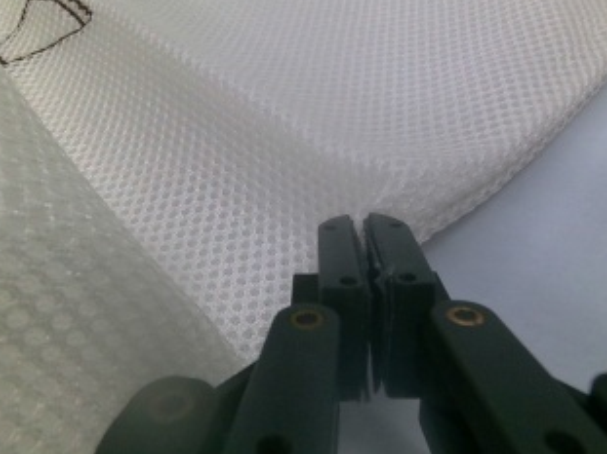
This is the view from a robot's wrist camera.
<question>Range to the surface at (430,176) in cm?</question>
<answer>12.3 cm</answer>
<question>what is distance of the surface at (200,248) to the camera
Report lengths in cm.</question>
<answer>12.6 cm</answer>
<question>Need to know the nearer one: the surface at (248,310) or the surface at (241,147).</question>
<answer>the surface at (248,310)</answer>
<question>does the surface at (526,260) sit closer to the lens than the surface at (233,141) does
Reply YES or NO.</question>
<answer>YES</answer>
<question>Range to the surface at (340,295) in cm?</question>
<answer>7.7 cm</answer>
<question>Can you measure the surface at (200,248) to the surface at (241,147) in cm?</question>
<answer>5.0 cm</answer>
